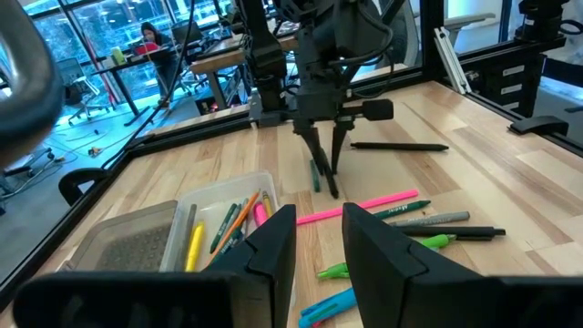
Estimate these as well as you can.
If I crop a thin strip at a time from the right side, which of the yellow pencil at <199, 230> or the blue pen at <331, 306> stays in the picture longer? Answer in JSON.

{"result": "the yellow pencil"}

If depth keying removed only the more distant of the blue pen at <331, 306> and the yellow pencil at <199, 230>, would the yellow pencil at <199, 230> stay in the picture? Answer in JSON.

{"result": "no"}

Which way in the image would the blue pen at <331, 306> need to slide to cover the yellow pencil at <199, 230>, right or left? Answer in JSON.

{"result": "left"}

Using top-left origin pixel coordinates, which of the green pencil at <415, 205> or the blue pen at <331, 306> has the minimum vertical coordinate? Answer in JSON.

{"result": "the green pencil"}

